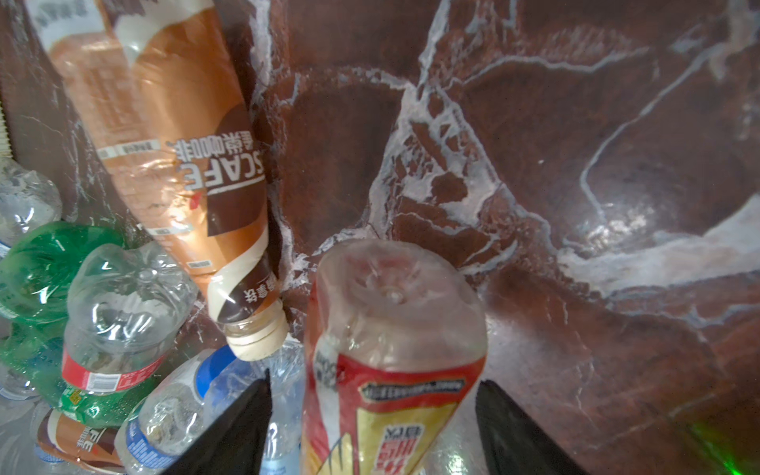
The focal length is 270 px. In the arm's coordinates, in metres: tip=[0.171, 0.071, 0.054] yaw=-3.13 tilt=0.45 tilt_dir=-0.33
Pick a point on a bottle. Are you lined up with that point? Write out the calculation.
Bottle: pixel (217, 399)
Where the gripper would land: (367, 392)
Offset right in the image ≈ -0.081 m
Offset up in the image ≈ -0.036 m
Image right, in the arm's axes = (cos(yaw), sin(yaw)) = (cos(-3.13), sin(-3.13)) = (-1.000, -0.012)
Image up, in the arm's axes = (-sin(yaw), cos(yaw)) = (0.012, -1.000)
Move = offset right · image right + offset up · image up = -0.081 · (-1.000, -0.012) + (-0.036) · (0.012, -1.000) = (0.081, 0.037) m
Goal = tip + move = (0.171, 0.071) + (0.081, 0.037) = (0.252, 0.108) m
Length of the move = √(0.081² + 0.037²) = 0.089 m
Lined up (within 0.02 m)? 0.089 ≥ 0.02, so no
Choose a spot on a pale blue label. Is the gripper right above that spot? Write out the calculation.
Pale blue label: pixel (143, 451)
Where the gripper would land: (367, 392)
Offset right in the image ≈ -0.167 m
Offset up in the image ≈ -0.111 m
Image right, in the arm's axes = (cos(yaw), sin(yaw)) = (cos(-3.13), sin(-3.13)) = (-1.000, -0.012)
Image up, in the arm's axes = (-sin(yaw), cos(yaw)) = (0.012, -1.000)
Move = offset right · image right + offset up · image up = -0.167 · (-1.000, -0.012) + (-0.111) · (0.012, -1.000) = (0.166, 0.113) m
Goal = tip + move = (0.171, 0.071) + (0.166, 0.113) = (0.337, 0.184) m
Length of the move = √(0.166² + 0.113²) = 0.201 m
Lined up (within 0.02 m)? 0.201 ≥ 0.02, so no
